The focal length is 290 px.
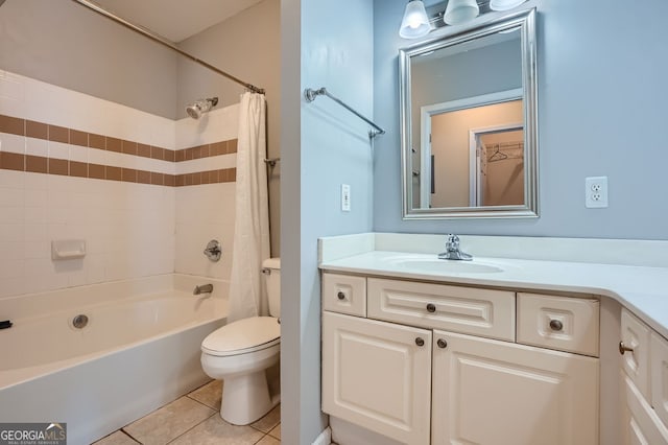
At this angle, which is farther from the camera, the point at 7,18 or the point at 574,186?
the point at 7,18

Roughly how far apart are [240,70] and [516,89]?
1804 mm

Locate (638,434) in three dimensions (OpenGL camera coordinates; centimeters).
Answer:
(70, -48, -66)

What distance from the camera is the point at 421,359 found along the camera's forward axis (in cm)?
104

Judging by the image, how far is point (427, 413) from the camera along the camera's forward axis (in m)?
1.03

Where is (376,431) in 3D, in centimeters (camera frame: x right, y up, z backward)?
(17, -82, -113)

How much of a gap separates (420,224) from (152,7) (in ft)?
7.69

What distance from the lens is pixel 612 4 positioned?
3.88ft

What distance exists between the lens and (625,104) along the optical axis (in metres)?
1.16

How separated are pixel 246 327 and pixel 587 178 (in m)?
1.77

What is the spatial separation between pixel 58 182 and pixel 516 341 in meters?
2.54

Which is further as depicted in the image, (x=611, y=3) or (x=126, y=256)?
(x=126, y=256)

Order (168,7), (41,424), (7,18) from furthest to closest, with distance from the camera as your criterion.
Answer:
(168,7) > (7,18) > (41,424)

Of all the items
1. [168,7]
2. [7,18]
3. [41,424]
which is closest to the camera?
[41,424]

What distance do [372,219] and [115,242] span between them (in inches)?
72.2

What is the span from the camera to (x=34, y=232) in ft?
5.62

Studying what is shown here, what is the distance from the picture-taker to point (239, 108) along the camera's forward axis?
2.08 metres

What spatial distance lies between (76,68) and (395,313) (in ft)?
8.15

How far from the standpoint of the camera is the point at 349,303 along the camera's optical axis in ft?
3.89

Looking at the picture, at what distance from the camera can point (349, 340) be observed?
118 cm

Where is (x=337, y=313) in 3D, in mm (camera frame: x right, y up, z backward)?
(15, -382, -1209)

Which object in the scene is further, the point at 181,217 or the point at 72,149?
the point at 181,217

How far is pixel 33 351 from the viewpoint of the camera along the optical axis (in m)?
1.58
